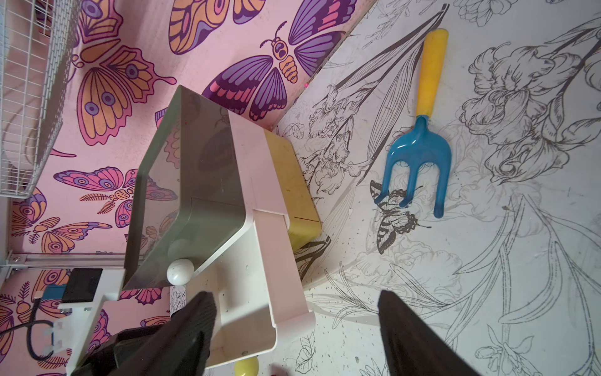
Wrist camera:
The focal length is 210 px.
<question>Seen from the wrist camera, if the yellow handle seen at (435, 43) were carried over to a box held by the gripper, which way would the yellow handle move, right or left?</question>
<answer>left</answer>
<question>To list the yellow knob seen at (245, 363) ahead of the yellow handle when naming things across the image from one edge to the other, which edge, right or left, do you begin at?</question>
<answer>left</answer>
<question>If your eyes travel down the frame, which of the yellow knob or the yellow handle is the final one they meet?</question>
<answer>the yellow knob</answer>
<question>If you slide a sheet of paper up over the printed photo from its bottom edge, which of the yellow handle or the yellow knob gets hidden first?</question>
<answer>the yellow knob</answer>
